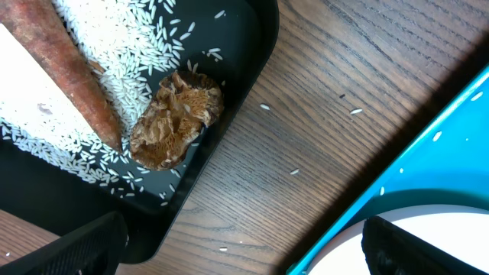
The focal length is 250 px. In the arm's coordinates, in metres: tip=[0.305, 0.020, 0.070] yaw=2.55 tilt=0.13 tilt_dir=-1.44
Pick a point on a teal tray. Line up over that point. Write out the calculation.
Teal tray: at (437, 174)
Spot straight below the gripper: (254, 147)
Error right in the image ≈ 0.119 m
Error up in the image ≈ -0.012 m
Image right, in the arm's axes = (cos(yaw), sin(yaw)) = (cos(2.55), sin(2.55)) = (-0.830, 0.558)
Image up, in the arm's axes = (-sin(yaw), cos(yaw)) = (-0.558, -0.830)
Move = error right × image right + error up × image up = 0.119 × (-0.830, 0.558) + (-0.012) × (-0.558, -0.830) = (-0.092, 0.076) m
Goal = tip + move = (0.305, 0.020) + (-0.092, 0.076) = (0.213, 0.096) m
Length of the move = √((-0.092)² + 0.076²) = 0.119 m
Lined up before moving (within 0.02 m)? 0.119 ≥ 0.02, so no
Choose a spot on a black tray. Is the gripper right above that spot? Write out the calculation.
Black tray: at (46, 195)
Spot straight below the gripper: (254, 147)
Error right in the image ≈ -0.144 m
Error up in the image ≈ -0.035 m
Image right, in the arm's axes = (cos(yaw), sin(yaw)) = (cos(2.55), sin(2.55)) = (-0.830, 0.558)
Image up, in the arm's axes = (-sin(yaw), cos(yaw)) = (-0.558, -0.830)
Move = error right × image right + error up × image up = -0.144 × (-0.830, 0.558) + (-0.035) × (-0.558, -0.830) = (0.139, -0.051) m
Goal = tip + move = (0.305, 0.020) + (0.139, -0.051) = (0.444, -0.031) m
Length of the move = √(0.139² + (-0.051)²) = 0.148 m
Lined up (within 0.02 m)? 0.148 ≥ 0.02, so no
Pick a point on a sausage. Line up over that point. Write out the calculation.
Sausage: at (29, 18)
Spot straight below the gripper: (254, 147)
Error right in the image ≈ -0.116 m
Error up in the image ≈ 0.078 m
Image right, in the arm's axes = (cos(yaw), sin(yaw)) = (cos(2.55), sin(2.55)) = (-0.830, 0.558)
Image up, in the arm's axes = (-sin(yaw), cos(yaw)) = (-0.558, -0.830)
Move = error right × image right + error up × image up = -0.116 × (-0.830, 0.558) + 0.078 × (-0.558, -0.830) = (0.053, -0.129) m
Goal = tip + move = (0.305, 0.020) + (0.053, -0.129) = (0.358, -0.109) m
Length of the move = √(0.053² + (-0.129)²) = 0.139 m
Lined up before moving (within 0.02 m)? 0.139 ≥ 0.02, so no
